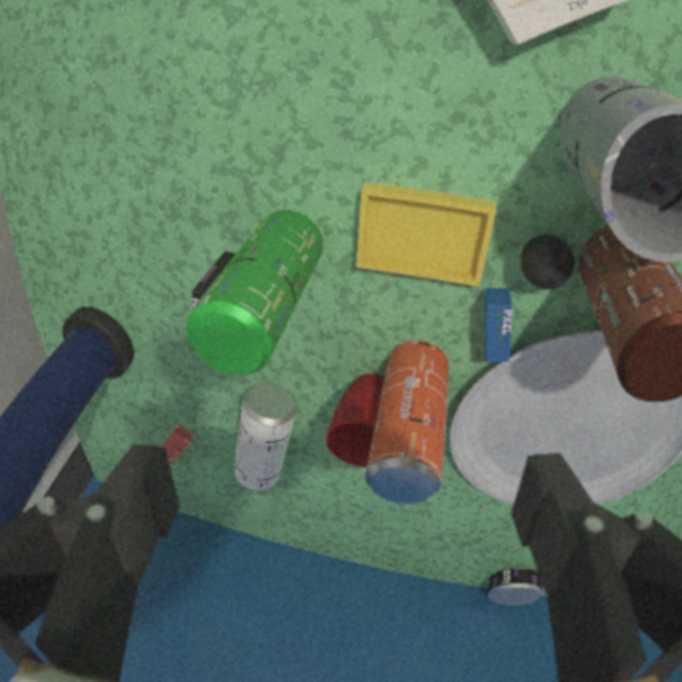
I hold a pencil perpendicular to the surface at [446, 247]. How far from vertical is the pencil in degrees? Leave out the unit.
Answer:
0
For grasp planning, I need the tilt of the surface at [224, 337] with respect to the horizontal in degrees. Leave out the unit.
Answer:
0
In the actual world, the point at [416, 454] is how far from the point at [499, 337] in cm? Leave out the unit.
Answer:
11.6
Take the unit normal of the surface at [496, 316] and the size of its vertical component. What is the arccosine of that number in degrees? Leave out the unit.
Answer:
0
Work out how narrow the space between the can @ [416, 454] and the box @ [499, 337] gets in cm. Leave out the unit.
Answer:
3.4
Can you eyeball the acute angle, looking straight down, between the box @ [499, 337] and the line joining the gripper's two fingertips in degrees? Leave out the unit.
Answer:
80
